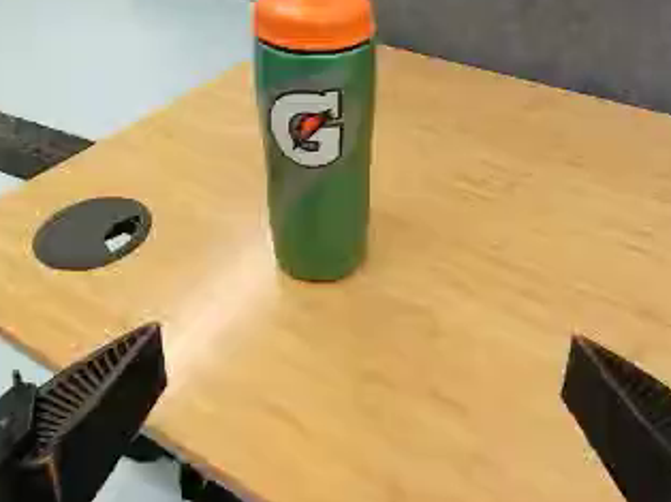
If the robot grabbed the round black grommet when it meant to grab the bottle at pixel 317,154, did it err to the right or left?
left

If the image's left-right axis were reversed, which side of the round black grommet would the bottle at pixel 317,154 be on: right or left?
left

